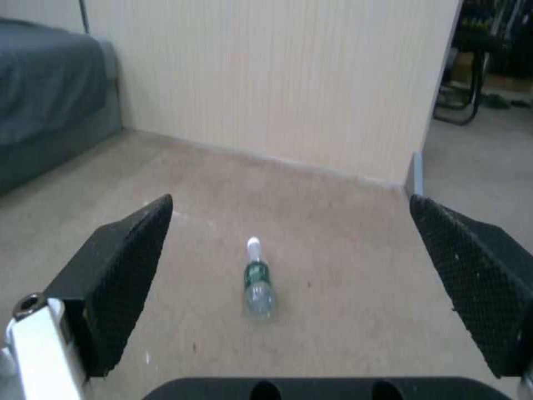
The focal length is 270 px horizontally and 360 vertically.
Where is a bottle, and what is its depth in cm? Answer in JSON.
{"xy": [257, 286], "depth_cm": 52.3}
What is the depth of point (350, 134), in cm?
104.8
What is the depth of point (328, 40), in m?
0.940
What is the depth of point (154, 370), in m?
0.458
